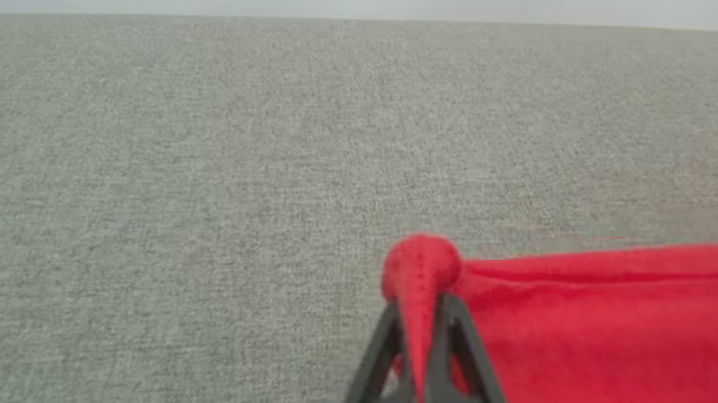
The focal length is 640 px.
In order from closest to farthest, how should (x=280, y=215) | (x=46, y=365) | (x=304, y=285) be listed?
(x=46, y=365) < (x=304, y=285) < (x=280, y=215)

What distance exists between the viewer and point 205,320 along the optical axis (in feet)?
0.526

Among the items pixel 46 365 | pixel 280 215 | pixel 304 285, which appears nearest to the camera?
pixel 46 365

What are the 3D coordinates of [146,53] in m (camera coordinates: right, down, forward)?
(-0.091, -0.062, 0.292)

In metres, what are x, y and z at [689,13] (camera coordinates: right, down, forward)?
(0.266, -0.152, 0.517)

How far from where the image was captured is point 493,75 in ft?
0.918

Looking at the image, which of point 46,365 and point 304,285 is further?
point 304,285

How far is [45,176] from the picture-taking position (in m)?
0.209

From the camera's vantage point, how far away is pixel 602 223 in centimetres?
19.3

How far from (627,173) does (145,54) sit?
0.205 metres

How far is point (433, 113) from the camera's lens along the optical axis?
0.812ft

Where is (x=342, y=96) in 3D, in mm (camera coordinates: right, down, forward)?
(-6, -40, 258)

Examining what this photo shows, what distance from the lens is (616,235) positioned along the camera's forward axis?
18.9cm

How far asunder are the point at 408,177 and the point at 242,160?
0.055m

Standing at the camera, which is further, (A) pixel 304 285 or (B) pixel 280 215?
(B) pixel 280 215

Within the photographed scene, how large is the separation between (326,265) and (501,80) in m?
0.138

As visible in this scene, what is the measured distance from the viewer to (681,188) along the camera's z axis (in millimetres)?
210

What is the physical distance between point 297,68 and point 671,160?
0.503 ft

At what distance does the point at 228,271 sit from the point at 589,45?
0.226m

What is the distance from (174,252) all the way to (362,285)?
53mm

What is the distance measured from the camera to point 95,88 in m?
0.262

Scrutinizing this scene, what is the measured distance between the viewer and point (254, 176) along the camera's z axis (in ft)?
0.690
